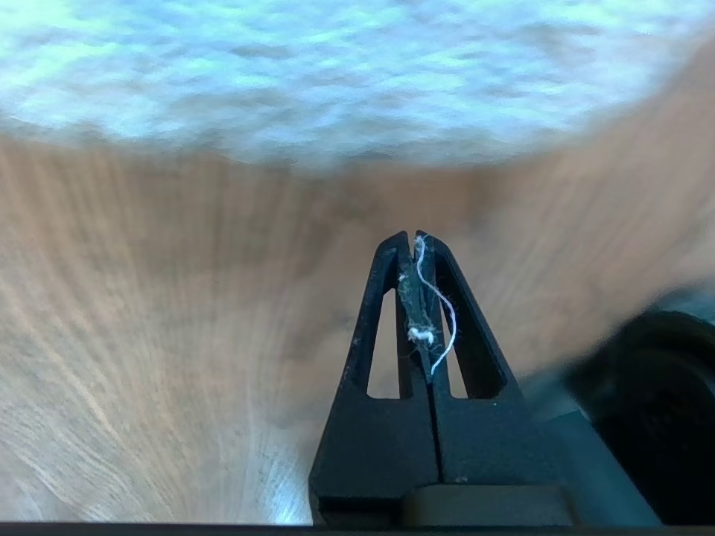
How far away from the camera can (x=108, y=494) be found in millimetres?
351

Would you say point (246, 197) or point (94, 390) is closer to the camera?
point (246, 197)

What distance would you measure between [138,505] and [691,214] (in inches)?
16.97

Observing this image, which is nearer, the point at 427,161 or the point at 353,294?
the point at 427,161

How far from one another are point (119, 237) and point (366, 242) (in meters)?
0.09

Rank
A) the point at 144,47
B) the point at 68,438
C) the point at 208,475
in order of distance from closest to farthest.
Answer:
the point at 144,47
the point at 68,438
the point at 208,475

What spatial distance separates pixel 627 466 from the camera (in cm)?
31.3

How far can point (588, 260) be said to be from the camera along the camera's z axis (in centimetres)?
25.8

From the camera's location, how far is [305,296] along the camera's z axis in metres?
0.22

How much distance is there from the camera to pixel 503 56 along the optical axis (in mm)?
134

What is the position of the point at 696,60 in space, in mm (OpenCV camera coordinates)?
(117, -72, 164)

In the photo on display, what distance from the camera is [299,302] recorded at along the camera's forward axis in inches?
8.61

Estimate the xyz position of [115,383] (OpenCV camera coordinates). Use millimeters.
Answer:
(-114, 54, 230)

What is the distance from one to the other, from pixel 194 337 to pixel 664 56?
209mm

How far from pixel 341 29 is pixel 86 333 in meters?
0.15

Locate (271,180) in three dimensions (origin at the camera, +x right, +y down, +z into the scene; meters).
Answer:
(-0.028, -0.028, 0.157)

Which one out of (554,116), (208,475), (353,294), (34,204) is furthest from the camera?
(208,475)

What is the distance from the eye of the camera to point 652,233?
10.04 inches

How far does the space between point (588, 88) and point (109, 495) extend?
1.292 feet

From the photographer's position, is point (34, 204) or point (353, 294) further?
point (353, 294)

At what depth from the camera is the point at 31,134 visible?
0.12 m

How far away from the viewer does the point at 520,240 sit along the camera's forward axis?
8.74 inches

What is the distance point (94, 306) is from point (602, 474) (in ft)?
0.99
